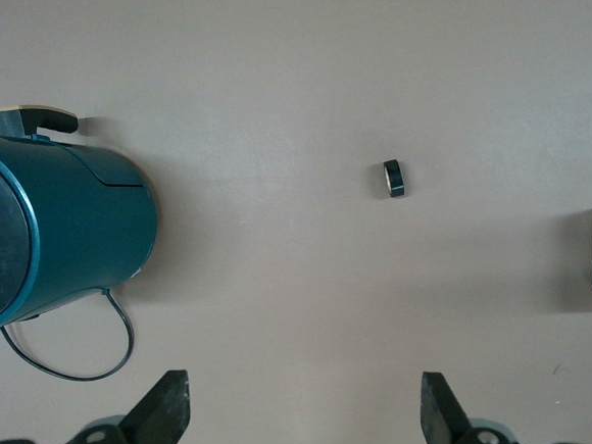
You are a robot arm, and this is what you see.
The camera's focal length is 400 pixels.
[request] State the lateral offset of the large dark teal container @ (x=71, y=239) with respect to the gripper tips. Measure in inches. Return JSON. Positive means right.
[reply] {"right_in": -10.9}
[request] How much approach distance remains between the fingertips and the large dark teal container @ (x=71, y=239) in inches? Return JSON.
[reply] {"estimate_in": 10.9}
